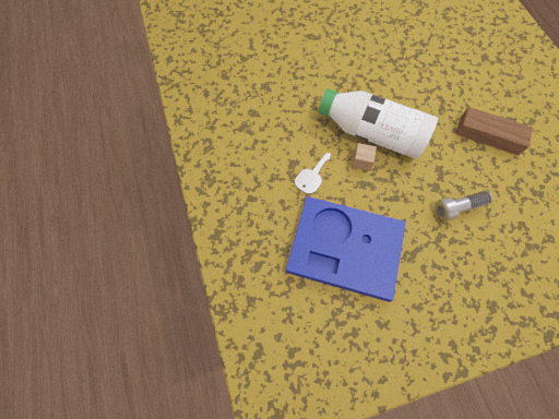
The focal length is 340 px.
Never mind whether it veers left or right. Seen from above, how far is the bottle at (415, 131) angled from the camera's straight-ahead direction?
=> around 64 deg
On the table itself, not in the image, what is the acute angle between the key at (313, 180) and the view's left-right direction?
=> around 54 deg
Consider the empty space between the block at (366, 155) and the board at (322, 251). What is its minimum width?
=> around 5.5cm
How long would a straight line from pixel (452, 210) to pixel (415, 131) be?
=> around 9.1cm
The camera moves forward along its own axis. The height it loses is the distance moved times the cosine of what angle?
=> around 21 deg
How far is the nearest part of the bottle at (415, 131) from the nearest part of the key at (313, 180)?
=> around 3.1cm
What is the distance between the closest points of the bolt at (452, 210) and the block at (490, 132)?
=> around 7.0cm
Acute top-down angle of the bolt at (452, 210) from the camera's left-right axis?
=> around 17 deg
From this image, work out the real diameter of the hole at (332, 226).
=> around 4.1cm
